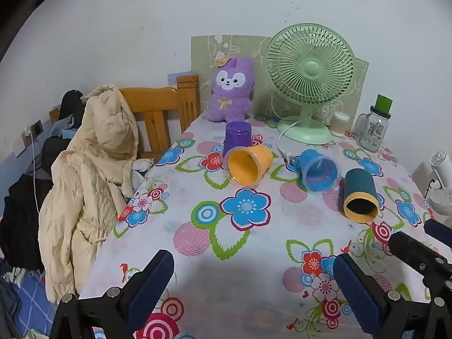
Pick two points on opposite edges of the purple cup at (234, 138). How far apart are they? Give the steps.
Real span ≈ 5.4 cm
Endpoints: (224, 138), (251, 138)
Span in pixels = 251 − 224 = 27 px
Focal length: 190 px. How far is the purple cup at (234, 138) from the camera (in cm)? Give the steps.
Depth = focal length × real span / span in pixels = 190 × 5.4 / 27 = 38.0 cm
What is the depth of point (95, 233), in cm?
30.0
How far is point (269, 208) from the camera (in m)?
0.32
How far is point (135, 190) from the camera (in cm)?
53.3
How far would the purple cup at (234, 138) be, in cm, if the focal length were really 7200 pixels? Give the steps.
Depth = focal length × real span / span in pixels = 7200 × 5.4 / 27 = 1440.0 cm
